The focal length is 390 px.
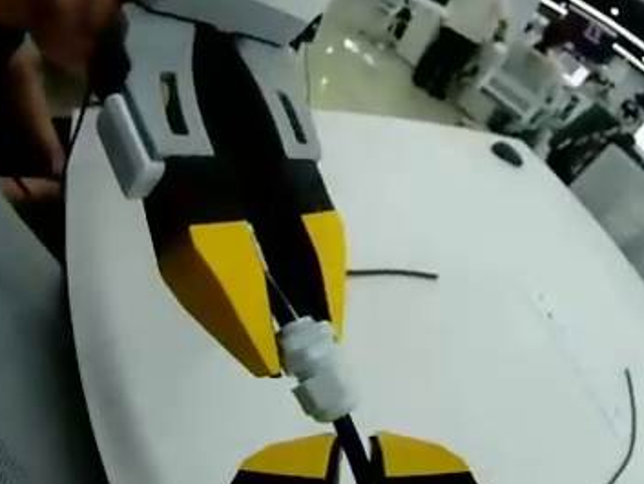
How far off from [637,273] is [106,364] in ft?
3.888

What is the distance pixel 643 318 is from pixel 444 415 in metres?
0.695

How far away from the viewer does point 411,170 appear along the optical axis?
0.652 m

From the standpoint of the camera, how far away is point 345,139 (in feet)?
2.101

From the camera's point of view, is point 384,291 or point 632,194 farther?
point 632,194

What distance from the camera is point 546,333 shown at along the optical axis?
48.5 centimetres

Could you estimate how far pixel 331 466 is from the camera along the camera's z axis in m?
0.082

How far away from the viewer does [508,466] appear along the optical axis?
318 millimetres

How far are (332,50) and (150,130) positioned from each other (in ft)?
12.885

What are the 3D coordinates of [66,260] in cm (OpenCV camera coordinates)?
(-24.9, 1.7, 31.8)

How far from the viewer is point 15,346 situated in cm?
21.3

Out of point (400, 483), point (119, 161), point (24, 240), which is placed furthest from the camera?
point (24, 240)

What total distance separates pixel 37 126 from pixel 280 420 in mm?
721

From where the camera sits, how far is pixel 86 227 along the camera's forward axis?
1.134 ft

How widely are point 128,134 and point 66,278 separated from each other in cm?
29.3

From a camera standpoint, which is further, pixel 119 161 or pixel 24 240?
pixel 24 240

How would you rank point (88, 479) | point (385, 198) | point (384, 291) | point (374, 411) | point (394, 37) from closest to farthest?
point (88, 479), point (374, 411), point (384, 291), point (385, 198), point (394, 37)

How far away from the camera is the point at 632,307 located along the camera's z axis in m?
0.663

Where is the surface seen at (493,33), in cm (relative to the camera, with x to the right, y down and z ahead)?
(153.3, -190.5, 289.9)

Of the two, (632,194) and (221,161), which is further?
(632,194)

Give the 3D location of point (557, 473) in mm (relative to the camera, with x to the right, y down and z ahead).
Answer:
(267, 266, 324)

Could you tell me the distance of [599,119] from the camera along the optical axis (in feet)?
6.500

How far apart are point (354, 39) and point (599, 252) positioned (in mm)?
4047
